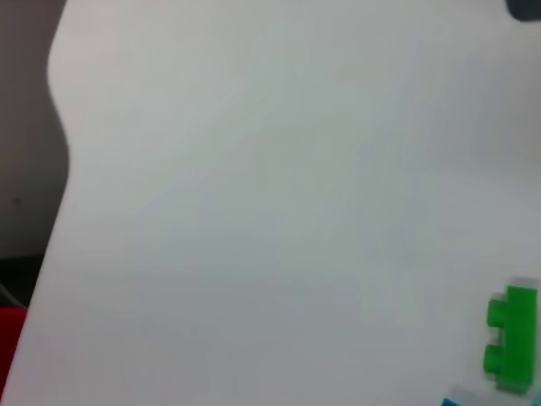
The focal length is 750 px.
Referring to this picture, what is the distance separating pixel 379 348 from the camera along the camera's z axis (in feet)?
0.83

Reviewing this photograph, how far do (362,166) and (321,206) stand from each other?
0.02 metres

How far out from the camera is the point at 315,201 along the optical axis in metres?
0.28

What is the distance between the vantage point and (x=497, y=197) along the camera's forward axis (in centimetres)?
27.3

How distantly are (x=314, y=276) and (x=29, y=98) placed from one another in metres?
0.57

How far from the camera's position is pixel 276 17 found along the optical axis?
325mm

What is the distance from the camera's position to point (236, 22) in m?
0.33

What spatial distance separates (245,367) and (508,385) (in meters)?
0.09

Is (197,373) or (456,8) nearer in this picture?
(197,373)

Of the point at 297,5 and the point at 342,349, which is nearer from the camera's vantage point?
the point at 342,349

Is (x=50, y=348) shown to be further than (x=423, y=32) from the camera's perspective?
No

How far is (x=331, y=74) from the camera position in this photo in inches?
12.14

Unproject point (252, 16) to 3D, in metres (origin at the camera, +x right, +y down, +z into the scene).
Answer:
(-0.008, -0.081, 0.327)

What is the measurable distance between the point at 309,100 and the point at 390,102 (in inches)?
1.29

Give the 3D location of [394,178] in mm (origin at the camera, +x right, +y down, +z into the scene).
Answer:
(47, -9, 282)

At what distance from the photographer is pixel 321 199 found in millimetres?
282

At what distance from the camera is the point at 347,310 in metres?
0.26

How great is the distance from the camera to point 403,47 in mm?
311

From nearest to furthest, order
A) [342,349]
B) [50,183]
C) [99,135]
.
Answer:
[342,349]
[99,135]
[50,183]

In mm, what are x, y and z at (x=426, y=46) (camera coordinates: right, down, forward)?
(65, -65, 310)

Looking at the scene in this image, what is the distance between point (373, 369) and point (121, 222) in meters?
0.11

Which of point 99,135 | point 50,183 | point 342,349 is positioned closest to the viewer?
point 342,349

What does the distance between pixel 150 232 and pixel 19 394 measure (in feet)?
0.23
